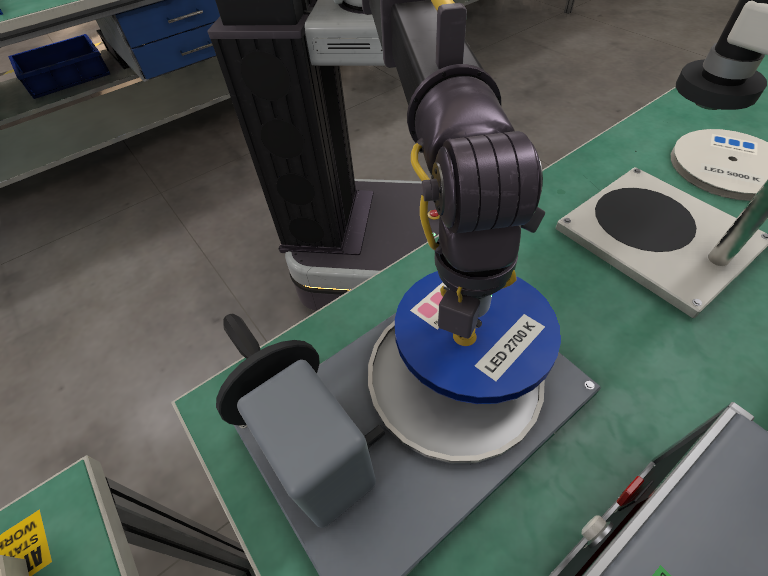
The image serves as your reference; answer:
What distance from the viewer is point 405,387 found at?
49.7cm

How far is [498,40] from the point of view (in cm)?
287.0

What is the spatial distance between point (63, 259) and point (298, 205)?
1225 mm

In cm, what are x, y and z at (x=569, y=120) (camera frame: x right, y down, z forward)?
(96.1, -86.8, 225.6)

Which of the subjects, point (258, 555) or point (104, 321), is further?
point (104, 321)

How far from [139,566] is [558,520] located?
1.16 metres

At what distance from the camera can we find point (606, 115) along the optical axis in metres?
2.27

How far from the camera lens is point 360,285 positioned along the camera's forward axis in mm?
626

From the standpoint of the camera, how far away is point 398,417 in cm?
47.5

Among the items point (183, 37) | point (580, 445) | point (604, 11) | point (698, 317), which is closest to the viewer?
point (580, 445)

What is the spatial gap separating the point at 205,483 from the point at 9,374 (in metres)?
0.86

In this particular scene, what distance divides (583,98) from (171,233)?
221.9 centimetres

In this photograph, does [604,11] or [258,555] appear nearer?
[258,555]

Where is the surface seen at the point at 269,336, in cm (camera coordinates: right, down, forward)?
(-40.3, 17.1, 153.3)

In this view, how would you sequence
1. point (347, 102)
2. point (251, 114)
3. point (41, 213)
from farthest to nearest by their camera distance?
point (347, 102)
point (41, 213)
point (251, 114)

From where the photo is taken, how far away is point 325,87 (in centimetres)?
110.8

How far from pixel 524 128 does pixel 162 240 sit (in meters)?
1.82

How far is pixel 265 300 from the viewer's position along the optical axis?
1.63m

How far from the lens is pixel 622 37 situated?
2801 mm

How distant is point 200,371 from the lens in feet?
4.79

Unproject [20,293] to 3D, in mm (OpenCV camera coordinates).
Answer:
(-1436, 22, 1720)

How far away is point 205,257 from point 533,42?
2.48m

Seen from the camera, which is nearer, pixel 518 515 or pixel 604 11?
pixel 518 515
